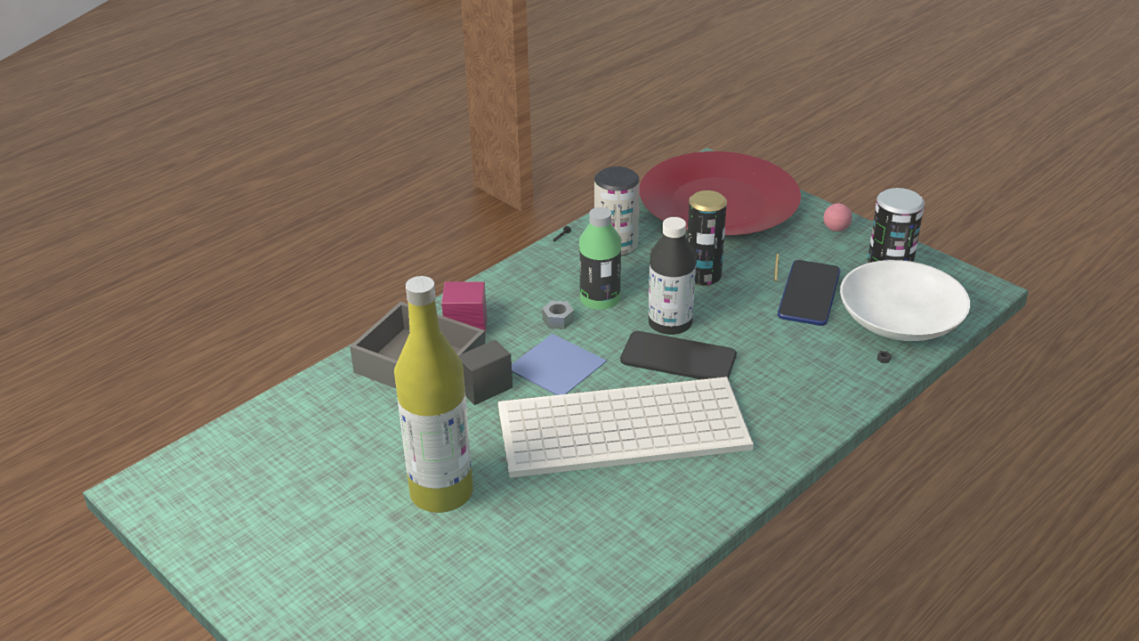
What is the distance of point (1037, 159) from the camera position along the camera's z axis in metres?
3.58

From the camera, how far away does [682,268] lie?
5.539 feet

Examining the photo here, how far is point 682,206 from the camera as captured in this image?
79.09 inches

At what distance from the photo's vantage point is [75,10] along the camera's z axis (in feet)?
14.57

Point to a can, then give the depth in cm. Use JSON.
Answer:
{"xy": [896, 225], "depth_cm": 178.7}

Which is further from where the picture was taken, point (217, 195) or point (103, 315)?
point (217, 195)

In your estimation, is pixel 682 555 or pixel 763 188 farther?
pixel 763 188

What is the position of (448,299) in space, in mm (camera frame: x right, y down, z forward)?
(-164, -28, 1718)

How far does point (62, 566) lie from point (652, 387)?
1377mm

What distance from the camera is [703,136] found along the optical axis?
3.71 metres

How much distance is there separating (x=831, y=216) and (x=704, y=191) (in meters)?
0.25

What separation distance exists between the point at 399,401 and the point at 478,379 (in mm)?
218

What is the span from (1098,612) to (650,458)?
1.19 meters

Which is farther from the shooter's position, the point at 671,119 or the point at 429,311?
the point at 671,119

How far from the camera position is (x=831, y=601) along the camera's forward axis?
232.1 centimetres

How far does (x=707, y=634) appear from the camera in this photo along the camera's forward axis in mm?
2265

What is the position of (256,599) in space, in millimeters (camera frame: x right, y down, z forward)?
(-341, 305, 1386)

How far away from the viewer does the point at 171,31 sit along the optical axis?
435.5 cm

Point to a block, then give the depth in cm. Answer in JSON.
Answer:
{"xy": [465, 303], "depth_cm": 171.2}
